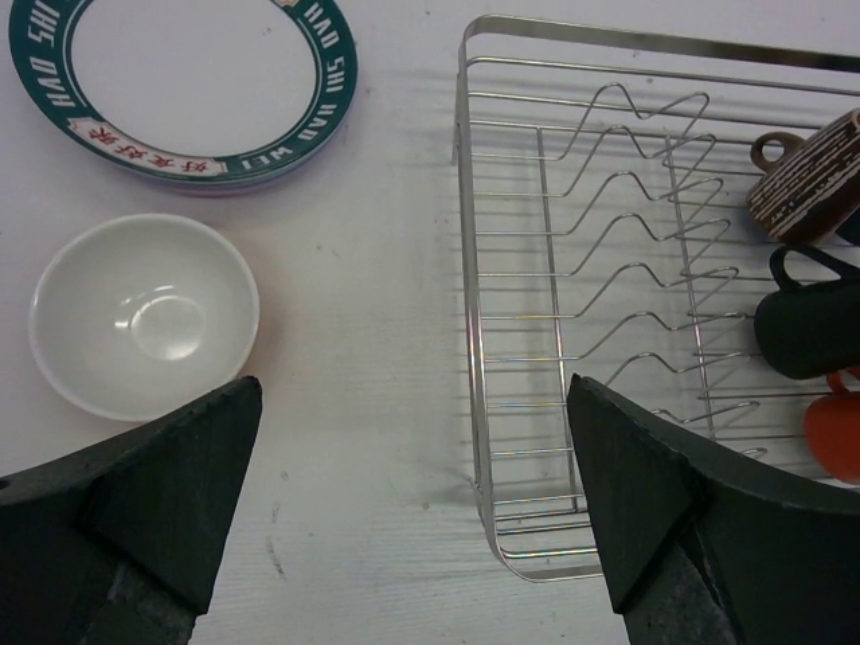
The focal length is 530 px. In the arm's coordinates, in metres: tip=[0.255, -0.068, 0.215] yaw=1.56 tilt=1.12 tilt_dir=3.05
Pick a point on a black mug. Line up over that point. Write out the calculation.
Black mug: pixel (808, 323)
Spot straight below the gripper: (366, 445)
Gap right in the image ≈ 0.291 m
Gap up in the image ≈ 0.080 m
Image right, in the arm's axes = (cos(yaw), sin(yaw)) = (cos(1.56), sin(1.56)) = (0.011, 1.000)
Image up, in the arm's axes = (-sin(yaw), cos(yaw)) = (-1.000, 0.011)
Move = gap right × image right + gap up × image up = 0.291 × (0.011, 1.000) + 0.080 × (-1.000, 0.011) = (-0.077, 0.292) m
Target = tip + move = (0.255, -0.068) + (-0.077, 0.292) = (0.178, 0.224) m
Length of the move = √((-0.077)² + 0.292²) = 0.302 m
Lined up before moving (within 0.02 m)? 0.302 ≥ 0.02, so no
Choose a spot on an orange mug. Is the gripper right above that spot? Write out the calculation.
Orange mug: pixel (831, 423)
Spot straight below the gripper: (366, 445)
Gap right in the image ≈ 0.320 m
Gap up in the image ≈ 0.014 m
Image right, in the arm's axes = (cos(yaw), sin(yaw)) = (cos(1.56), sin(1.56)) = (0.011, 1.000)
Image up, in the arm's axes = (-sin(yaw), cos(yaw)) = (-1.000, 0.011)
Move = gap right × image right + gap up × image up = 0.320 × (0.011, 1.000) + 0.014 × (-1.000, 0.011) = (-0.010, 0.320) m
Target = tip + move = (0.255, -0.068) + (-0.010, 0.320) = (0.245, 0.252) m
Length of the move = √((-0.010)² + 0.320²) = 0.320 m
Lined up (within 0.02 m)? 0.320 ≥ 0.02, so no
